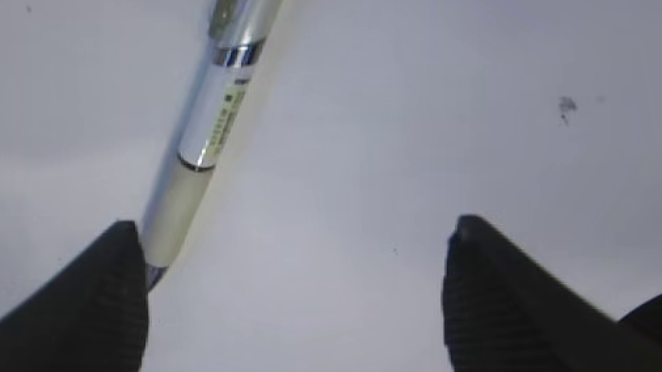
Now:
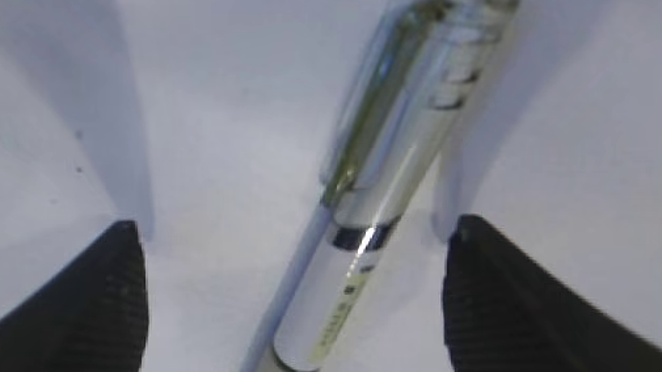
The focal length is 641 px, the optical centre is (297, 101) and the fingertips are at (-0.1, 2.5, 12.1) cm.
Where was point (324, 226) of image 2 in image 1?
[211, 53]
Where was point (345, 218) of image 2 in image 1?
[224, 42]
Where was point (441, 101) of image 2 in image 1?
out of view
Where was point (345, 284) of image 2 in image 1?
[225, 94]
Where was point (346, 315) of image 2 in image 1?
[229, 119]
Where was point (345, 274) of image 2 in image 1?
[225, 86]
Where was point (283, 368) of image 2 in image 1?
[185, 166]
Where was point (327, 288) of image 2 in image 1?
[213, 99]
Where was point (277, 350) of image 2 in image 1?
[180, 152]
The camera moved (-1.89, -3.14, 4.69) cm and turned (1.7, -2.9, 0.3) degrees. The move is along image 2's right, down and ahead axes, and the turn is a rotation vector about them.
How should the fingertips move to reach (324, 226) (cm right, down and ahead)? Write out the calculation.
Match in image 1: (211, 53)
Lens distortion: small
Without the rotation = (211, 53) rotated by (-1.7, 2.9, -0.3) degrees = (244, 73)
Disparity in y = 73 - 226 = -153 px
Pixels from centre = 73 - 101 = -28 px
Depth = (focal length * move down - pixels from centre * move ahead) / disparity = (641 * (-3.14) - (-28) * 4.69) / (-153) = (-2012.74 - (-131.32)) / (-153) = -1881.42 / (-153) = 12.3 cm
Right of the camera = (x - centre x) * depth / focal length = (324 - 297) * 12.3 / 641 = 0.5 cm
Down from the camera = (y - centre y) * depth / focal length = (226 - 101) * 12.3 / 641 = 2.4 cm
Offset = (right, down, depth) - fingertips = (0.5, 2.4, 12.3) - (-0.1, 2.5, 12.1) = (0.6, -0.1, 0.2) cm
Between the fingers? yes
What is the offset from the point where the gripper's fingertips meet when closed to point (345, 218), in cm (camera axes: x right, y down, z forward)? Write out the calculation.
Match in image 1: (224, 42)
Lens distortion: small
Without the rotation = (224, 42) rotated by (-1.7, 2.9, -0.3) degrees = (257, 62)
Disparity in y = 62 - 218 = -156 px
Pixels from centre = 62 - 101 = -39 px
Depth = (focal length * move down - pixels from centre * move ahead) / disparity = (641 * (-3.14) - (-39) * 4.69) / (-156) = (-2012.74 - (-182.91)) / (-156) = -1829.83 / (-156) = 11.7 cm
Right of the camera = (x - centre x) * depth / focal length = (345 - 297) * 11.7 / 641 = 0.9 cm
Down from the camera = (y - centre y) * depth / focal length = (218 - 101) * 11.7 / 641 = 2.1 cm
Offset = (right, down, depth) - fingertips = (0.9, 2.1, 11.7) - (-0.1, 2.5, 12.1) = (1.0, -0.4, -0.4) cm
Between the fingers? yes
